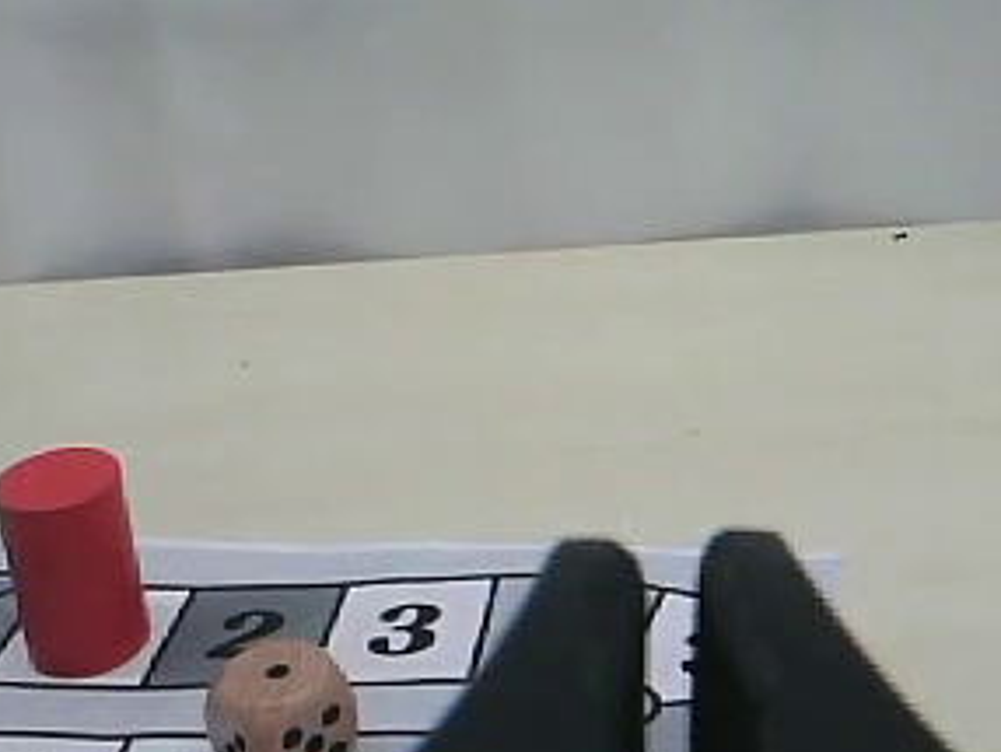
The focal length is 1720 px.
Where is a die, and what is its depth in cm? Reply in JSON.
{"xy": [278, 704], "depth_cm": 41.8}
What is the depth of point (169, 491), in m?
0.568
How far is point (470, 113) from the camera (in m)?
0.717
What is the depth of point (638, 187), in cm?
73.4
